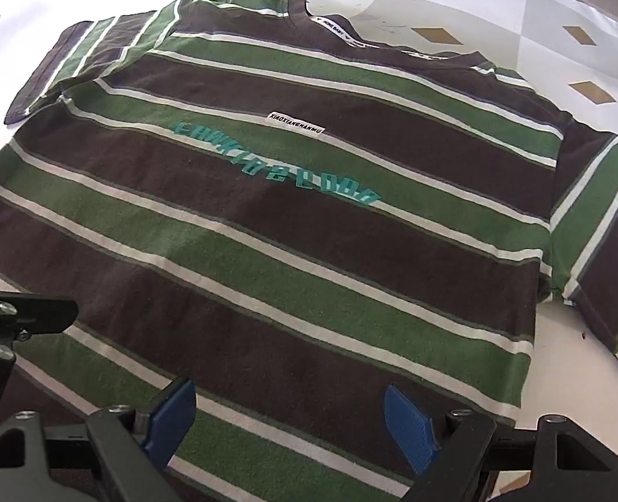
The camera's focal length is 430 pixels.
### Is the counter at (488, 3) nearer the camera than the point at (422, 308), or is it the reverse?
The point at (422, 308)

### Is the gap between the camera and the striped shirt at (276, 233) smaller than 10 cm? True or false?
False

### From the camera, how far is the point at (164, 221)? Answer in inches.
~9.1 in

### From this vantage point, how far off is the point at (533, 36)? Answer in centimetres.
~42.3 cm

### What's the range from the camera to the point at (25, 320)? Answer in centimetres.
~13.9 cm

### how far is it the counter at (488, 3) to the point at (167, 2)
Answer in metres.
~0.396 m

